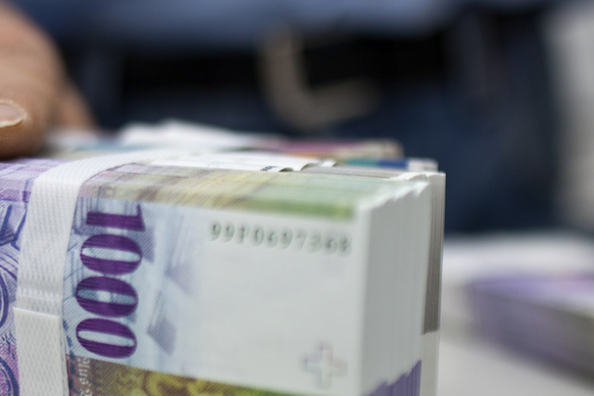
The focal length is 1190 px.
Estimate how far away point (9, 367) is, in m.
0.39
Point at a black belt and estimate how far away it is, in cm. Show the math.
Position in the image: (324, 64)
Opposite edges: (68, 57), (539, 17)
Size in pixels = sqrt((539 - 68)^2 + (57 - 17)^2) = 473 px
True size: about 28.5 cm
Depth = focal length * true size / size in pixels = 1190 * 28.5 / 473 = 71.7 cm
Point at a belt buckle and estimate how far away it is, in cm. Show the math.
Position in the image: (300, 93)
Opposite edges: (257, 55), (357, 116)
Size in pixels = sqrt((357 - 257)^2 + (116 - 55)^2) = 117 px
True size: about 7.0 cm
Depth = focal length * true size / size in pixels = 1190 * 7.0 / 117 = 71.2 cm
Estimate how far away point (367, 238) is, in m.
0.34
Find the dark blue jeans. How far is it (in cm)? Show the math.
Position in the image: (424, 115)
Opposite edges: (81, 87), (558, 139)
Size in pixels = sqrt((558 - 81)^2 + (139 - 87)^2) = 480 px
True size: about 31.3 cm
Depth = focal length * true size / size in pixels = 1190 * 31.3 / 480 = 77.6 cm
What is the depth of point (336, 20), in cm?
71.1
